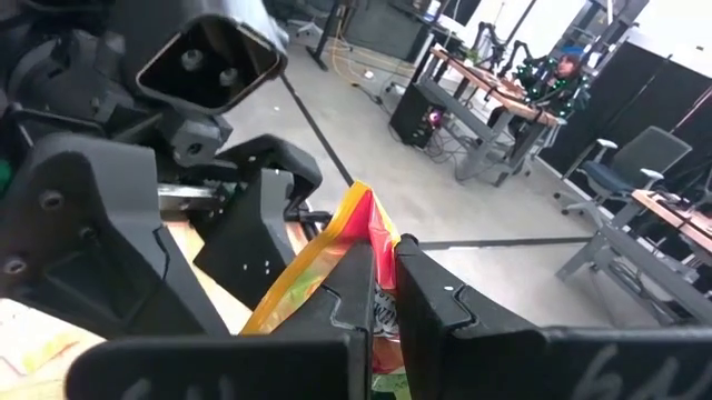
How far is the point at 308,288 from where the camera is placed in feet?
0.356

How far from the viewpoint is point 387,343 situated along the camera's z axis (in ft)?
0.327

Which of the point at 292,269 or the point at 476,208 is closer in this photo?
the point at 292,269

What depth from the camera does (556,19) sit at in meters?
3.835

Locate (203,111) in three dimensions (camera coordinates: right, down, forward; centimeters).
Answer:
(-6.4, -3.6, 15.3)

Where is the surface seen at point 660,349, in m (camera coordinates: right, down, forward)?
(0.030, 0.015, 0.035)

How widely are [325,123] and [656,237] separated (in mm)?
2674

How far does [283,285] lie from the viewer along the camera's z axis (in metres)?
0.112

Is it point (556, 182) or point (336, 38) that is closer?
point (556, 182)

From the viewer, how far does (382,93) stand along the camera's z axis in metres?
4.571

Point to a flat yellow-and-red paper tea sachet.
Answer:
(334, 258)

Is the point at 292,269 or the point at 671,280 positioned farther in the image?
the point at 671,280

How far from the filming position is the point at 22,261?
0.100m

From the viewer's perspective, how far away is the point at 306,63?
4.406 metres

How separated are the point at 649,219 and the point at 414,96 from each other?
2148 millimetres

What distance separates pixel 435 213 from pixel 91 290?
109.19 inches

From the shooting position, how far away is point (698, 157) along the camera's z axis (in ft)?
11.365

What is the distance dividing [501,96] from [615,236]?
137.9 cm
